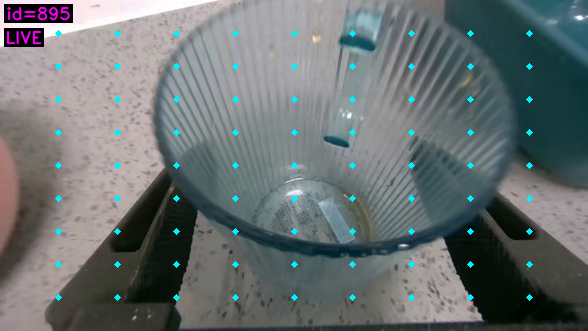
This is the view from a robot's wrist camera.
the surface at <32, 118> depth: 20.9cm
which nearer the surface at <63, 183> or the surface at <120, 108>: The surface at <63, 183>
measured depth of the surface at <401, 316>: 13.9cm
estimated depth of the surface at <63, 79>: 22.9cm
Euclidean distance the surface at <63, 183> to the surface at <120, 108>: 6.3cm
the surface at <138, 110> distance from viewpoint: 21.1cm
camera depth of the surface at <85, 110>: 21.1cm
